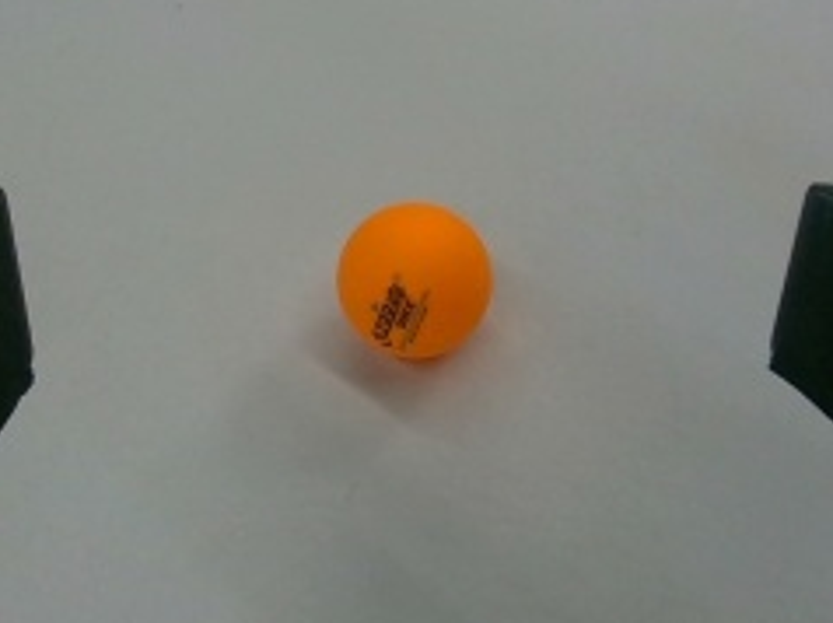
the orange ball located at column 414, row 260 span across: 0.038 m
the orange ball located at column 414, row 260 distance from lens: 0.181 m
